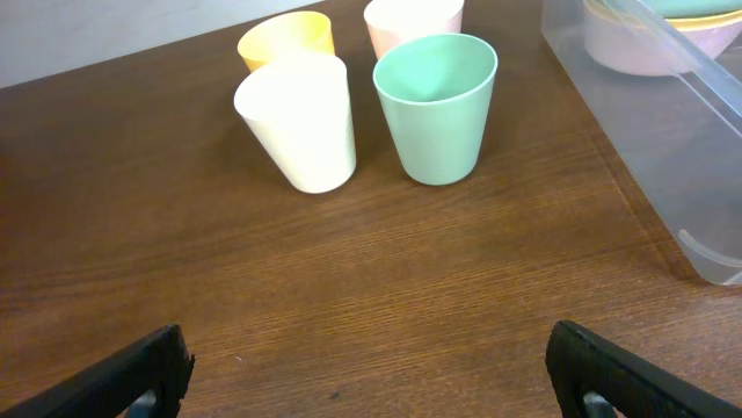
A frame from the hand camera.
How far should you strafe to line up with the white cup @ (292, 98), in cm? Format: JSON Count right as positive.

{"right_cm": -5.9}

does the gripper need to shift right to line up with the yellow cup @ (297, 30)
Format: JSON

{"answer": false}

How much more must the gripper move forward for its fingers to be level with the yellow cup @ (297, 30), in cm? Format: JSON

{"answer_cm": 29.1}

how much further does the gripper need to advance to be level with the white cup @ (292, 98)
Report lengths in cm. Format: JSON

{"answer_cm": 21.8}

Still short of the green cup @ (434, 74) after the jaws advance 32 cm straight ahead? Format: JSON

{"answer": false}

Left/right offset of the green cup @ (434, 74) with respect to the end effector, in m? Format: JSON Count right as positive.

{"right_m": 0.045}

